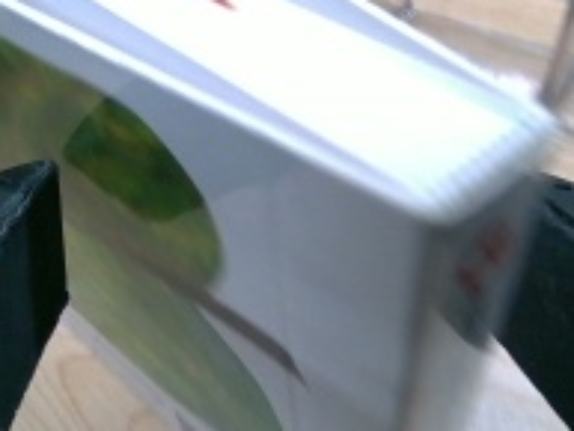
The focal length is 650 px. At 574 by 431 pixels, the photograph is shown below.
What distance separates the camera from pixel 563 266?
0.269ft

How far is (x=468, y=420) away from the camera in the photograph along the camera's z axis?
0.551 ft

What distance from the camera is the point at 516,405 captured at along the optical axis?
0.173 metres

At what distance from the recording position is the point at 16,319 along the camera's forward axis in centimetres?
7.8

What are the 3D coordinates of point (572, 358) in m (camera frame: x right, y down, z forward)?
(0.034, 0.017, 0.083)

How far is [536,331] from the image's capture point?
0.290ft

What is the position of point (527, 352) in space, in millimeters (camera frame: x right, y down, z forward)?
(32, 18, 91)

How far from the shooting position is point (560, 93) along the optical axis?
0.236 meters

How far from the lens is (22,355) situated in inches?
3.14

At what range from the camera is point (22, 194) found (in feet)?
0.272

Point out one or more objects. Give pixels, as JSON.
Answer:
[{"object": "green picture cover", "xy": [81, 230]}]
